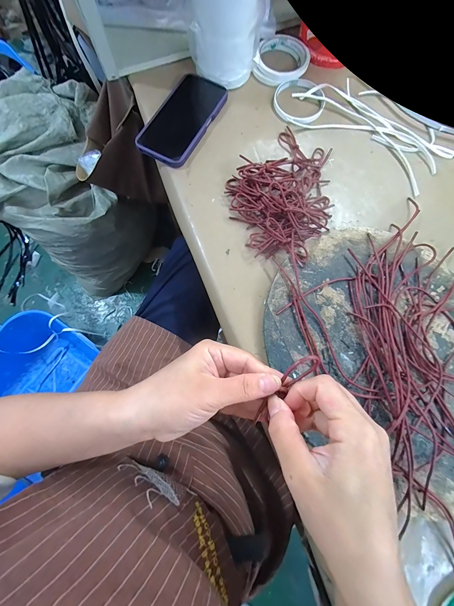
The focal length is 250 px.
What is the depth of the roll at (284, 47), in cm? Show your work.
Endpoints: (253, 61), (310, 61)
True span ≈ 9.6 cm
Span in the image = 310 − 253 = 57 px
Distance from the camera = focal length × true span ÷ span in the image = 250 × 9.6 ÷ 57 = 42.1 cm
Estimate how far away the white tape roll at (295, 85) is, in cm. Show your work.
Endpoints: (272, 103), (325, 103)
True span ≈ 8.5 cm
Span in the image = 325 − 272 = 53 px
Distance from the camera = focal length × true span ÷ span in the image = 250 × 8.5 ÷ 53 = 40.1 cm
